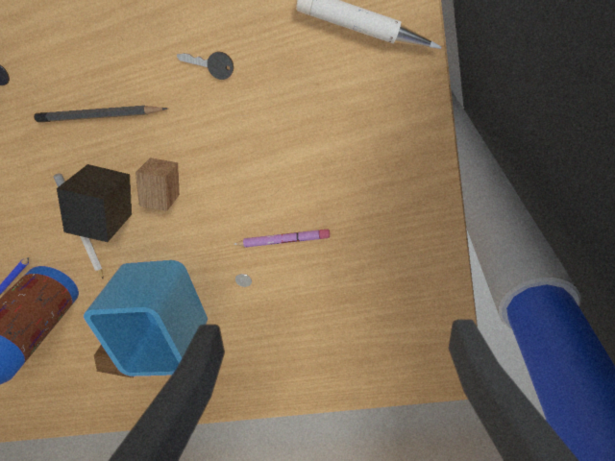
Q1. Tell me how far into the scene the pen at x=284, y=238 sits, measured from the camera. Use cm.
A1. 46.1 cm

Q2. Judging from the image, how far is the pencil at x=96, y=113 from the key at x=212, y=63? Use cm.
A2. 12.9 cm

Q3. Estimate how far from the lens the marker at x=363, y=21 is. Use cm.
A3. 32.2 cm

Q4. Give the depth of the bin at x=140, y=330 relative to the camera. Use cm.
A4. 55.4 cm

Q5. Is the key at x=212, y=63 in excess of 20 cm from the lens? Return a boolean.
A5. true

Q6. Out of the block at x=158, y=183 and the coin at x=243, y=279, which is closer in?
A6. the block

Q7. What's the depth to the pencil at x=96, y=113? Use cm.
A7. 40.3 cm

